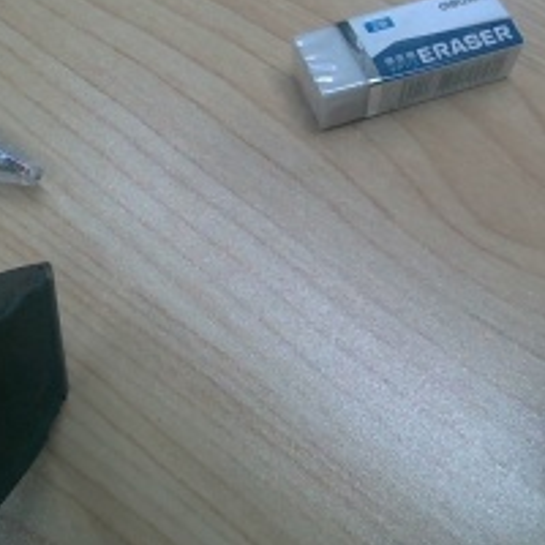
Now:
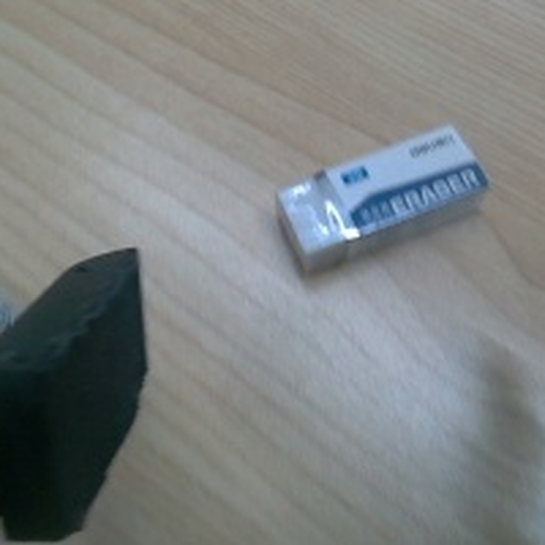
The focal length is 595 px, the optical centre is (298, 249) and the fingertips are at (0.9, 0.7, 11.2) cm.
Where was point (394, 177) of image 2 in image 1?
[422, 28]
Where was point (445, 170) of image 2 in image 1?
[477, 24]
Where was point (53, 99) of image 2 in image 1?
out of view
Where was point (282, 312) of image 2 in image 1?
[293, 164]
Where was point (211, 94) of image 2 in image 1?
out of view
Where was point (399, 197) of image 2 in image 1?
[426, 47]
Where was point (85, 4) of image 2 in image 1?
out of view
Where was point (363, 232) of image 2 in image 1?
[387, 78]
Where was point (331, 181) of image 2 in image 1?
[353, 29]
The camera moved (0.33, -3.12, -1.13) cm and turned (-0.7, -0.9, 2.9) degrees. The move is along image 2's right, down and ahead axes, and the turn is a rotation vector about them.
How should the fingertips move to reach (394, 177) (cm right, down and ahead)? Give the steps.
In image 1: (422, 28)
Lens distortion: small
Without the rotation = (422, 28) rotated by (0.7, 0.9, -2.9) degrees = (421, 13)
Disparity in y = 13 - 177 = -164 px
Pixels from centre = 13 - 249 = -236 px
Depth = (focal length · move down - pixels from centre · move ahead) / disparity = (595 · (-3.12) - (-236) · (-1.13)) / (-164) = (-1856.4 - 266.68) / (-164) = -2123.08 / (-164) = 12.9 cm
Right of the camera = (x - centre x) · depth / focal length = (394 - 298) · 12.9 / 595 = 2.1 cm
Down from the camera = (y - centre y) · depth / focal length = (177 - 249) · 12.9 / 595 = -1.6 cm
Offset = (right, down, depth) - fingertips = (2.1, -1.6, 12.9) - (0.9, 0.7, 11.2) = (1.2, -2.3, 1.7) cm
Is that point where the fingertips would close? no
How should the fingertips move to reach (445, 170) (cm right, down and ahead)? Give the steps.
In image 1: (477, 24)
Lens distortion: small
Without the rotation = (477, 24) rotated by (0.7, 0.9, -2.9) degrees = (476, 5)
Disparity in y = 5 - 170 = -165 px
Pixels from centre = 5 - 249 = -244 px
Depth = (focal length · move down - pixels from centre · move ahead) / disparity = (595 · (-3.12) - (-244) · (-1.13)) / (-165) = (-1856.4 - 275.72) / (-165) = -2132.12 / (-165) = 12.9 cm
Right of the camera = (x - centre x) · depth / focal length = (445 - 298) · 12.9 / 595 = 3.2 cm
Down from the camera = (y - centre y) · depth / focal length = (170 - 249) · 12.9 / 595 = -1.7 cm
Offset = (right, down, depth) - fingertips = (3.2, -1.7, 12.9) - (0.9, 0.7, 11.2) = (2.3, -2.4, 1.7) cm
Is that point where the fingertips would close? no
